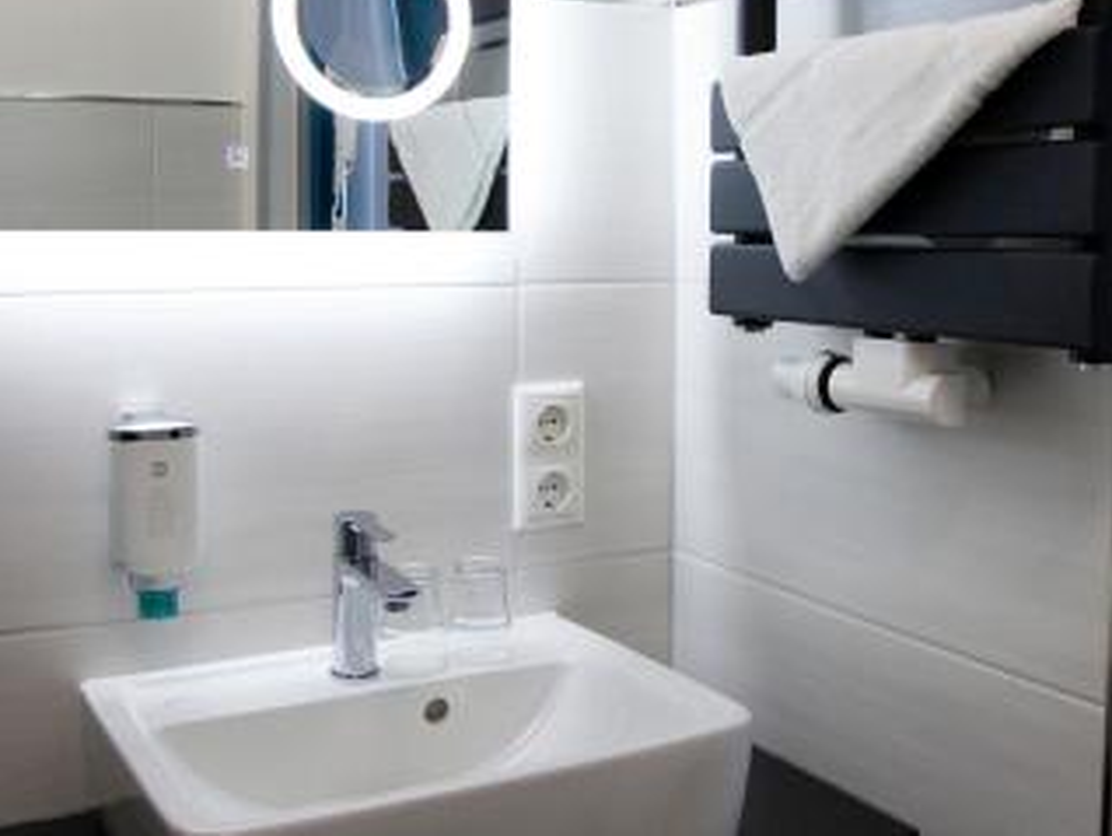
- teleop here, will the wall-mounted soap dispenser fit between the pads at 8.9 centimetres open?
= yes
- Along its longest axis, how long is the wall-mounted soap dispenser in cm?
= 15
- how long the drinking glass at <414, 624> is in cm?
= 9
- Which is closer to where the photo was taken from, the white folded towel at <868, 117> or the drinking glass at <414, 624>?
= white folded towel
- What depth would a depth sensor at the camera report for the wall-mounted soap dispenser in cm?
= 148
